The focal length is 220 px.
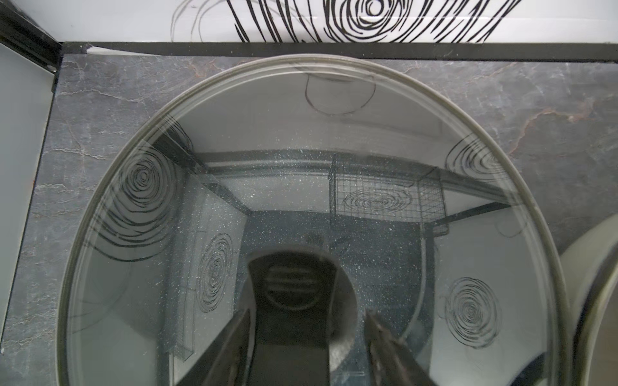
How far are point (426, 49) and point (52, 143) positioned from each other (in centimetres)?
46.7

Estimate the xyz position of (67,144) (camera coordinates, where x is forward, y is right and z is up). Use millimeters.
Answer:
(255, -283, 57)

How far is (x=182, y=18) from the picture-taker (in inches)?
10.35

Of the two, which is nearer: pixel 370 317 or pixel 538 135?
pixel 370 317

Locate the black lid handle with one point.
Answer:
[291, 287]

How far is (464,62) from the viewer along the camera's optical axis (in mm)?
243

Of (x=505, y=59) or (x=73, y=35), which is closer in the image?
(x=505, y=59)

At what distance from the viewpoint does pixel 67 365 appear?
5.33 inches

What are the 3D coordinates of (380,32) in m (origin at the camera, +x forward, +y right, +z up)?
(0.266, 0.091, 0.188)

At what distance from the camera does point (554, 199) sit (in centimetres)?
21.9

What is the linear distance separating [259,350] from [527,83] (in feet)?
1.137

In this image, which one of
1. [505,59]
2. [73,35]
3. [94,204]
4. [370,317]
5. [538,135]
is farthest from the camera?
[73,35]

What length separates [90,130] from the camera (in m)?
0.256

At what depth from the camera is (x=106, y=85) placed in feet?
0.865

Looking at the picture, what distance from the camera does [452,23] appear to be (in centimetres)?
25.3

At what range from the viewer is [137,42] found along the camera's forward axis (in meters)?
0.293

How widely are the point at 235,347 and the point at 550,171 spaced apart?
1.058 ft

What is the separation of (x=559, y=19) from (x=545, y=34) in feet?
0.057
